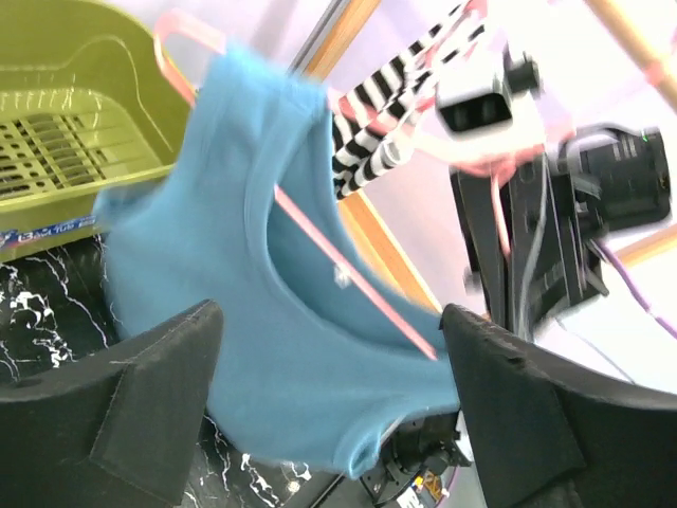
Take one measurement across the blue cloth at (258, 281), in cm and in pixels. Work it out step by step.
True span ≈ 30.7 cm
Endpoints: (185, 138), (357, 476)
Span in pixels = √((357 − 185)² + (476 − 138)²) = 379 px
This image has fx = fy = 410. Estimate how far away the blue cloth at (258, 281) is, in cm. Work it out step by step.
Depth = focal length × true span ÷ span in pixels = 410 × 30.7 ÷ 379 = 33.2 cm
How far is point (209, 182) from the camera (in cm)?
28.8
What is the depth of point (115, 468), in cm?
7.9
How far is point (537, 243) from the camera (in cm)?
23.5
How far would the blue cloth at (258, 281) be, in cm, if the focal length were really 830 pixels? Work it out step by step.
Depth = focal length × true span ÷ span in pixels = 830 × 30.7 ÷ 379 = 67.2 cm
